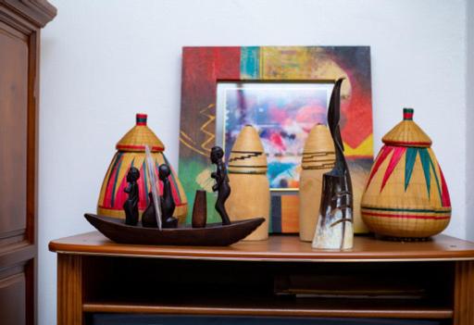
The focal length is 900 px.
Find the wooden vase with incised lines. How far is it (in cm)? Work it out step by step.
Location: (314, 177)
Edges: (304, 241), (322, 124)
Size in the image = sqrt((322 - 304)**2 + (241 - 124)**2) = 118 px
Physical size ~ 23.8 cm
Distance from the camera = focal length * physical size / size in the image = 900 * 23.8 / 118 = 181.5 cm
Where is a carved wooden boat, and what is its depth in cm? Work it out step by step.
Location: (175, 233)
Edges: (86, 218), (260, 224)
Size in the image = sqrt((260 - 86)**2 + (224 - 218)**2) = 174 px
Physical size ~ 32.7 cm
Distance from the camera = focal length * physical size / size in the image = 900 * 32.7 / 174 = 169.1 cm
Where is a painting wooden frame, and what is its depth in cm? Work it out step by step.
Location: (273, 70)
Edges: (180, 120), (369, 98)
Size in the image = sqrt((369 - 180)**2 + (120 - 98)**2) = 190 px
Physical size ~ 42.5 cm
Distance from the camera = focal length * physical size / size in the image = 900 * 42.5 / 190 = 201.3 cm
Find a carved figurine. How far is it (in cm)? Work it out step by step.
Location: (335, 190)
Edges: (335, 247), (337, 81)
Size in the image = sqrt((337 - 335)**2 + (247 - 81)**2) = 166 px
Physical size ~ 31.5 cm
Distance from the camera = focal length * physical size / size in the image = 900 * 31.5 / 166 = 170.8 cm
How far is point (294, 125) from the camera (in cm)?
201.2
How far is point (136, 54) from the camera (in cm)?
208.8
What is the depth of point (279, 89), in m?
2.023
